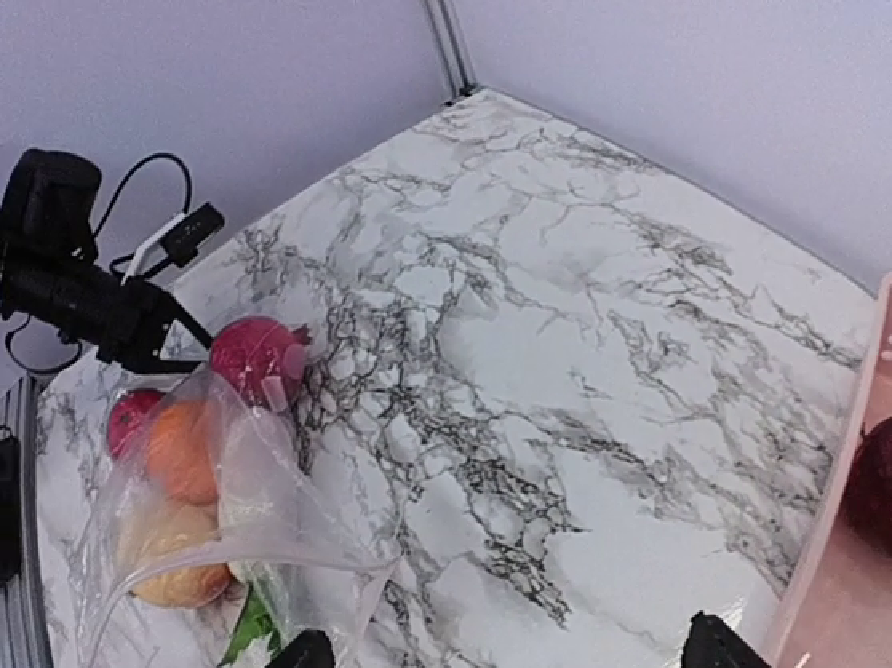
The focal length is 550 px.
Moving the bag seen at (208,507) away from the photo's centre by pushing: which side is the pusher on, left or right?

Right.

Which side should I shove the bag seen at (208,507) from, left or right, so it slides out of the frame across the more distant side edge?

Left.

If the camera panned right, would the basket seen at (865,640)'s distance from the centre of the view grow?

No.

